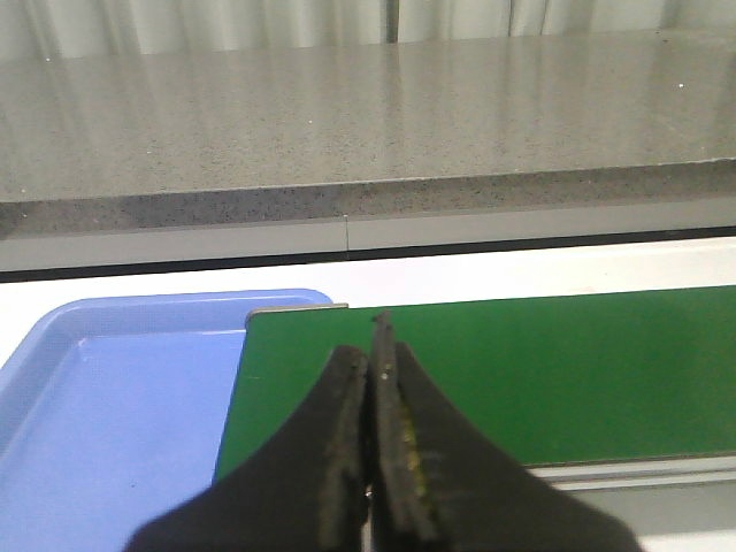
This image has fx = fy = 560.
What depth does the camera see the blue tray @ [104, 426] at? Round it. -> 43 centimeters.
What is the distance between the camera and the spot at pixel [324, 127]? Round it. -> 71 centimeters.
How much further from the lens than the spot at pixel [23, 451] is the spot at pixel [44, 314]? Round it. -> 9 centimeters.
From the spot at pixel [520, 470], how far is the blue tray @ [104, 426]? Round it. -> 44 centimeters.
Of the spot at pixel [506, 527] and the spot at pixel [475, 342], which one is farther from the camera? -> The spot at pixel [475, 342].
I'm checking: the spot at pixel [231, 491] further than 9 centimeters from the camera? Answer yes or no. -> No.
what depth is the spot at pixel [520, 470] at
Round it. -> 7 centimeters.
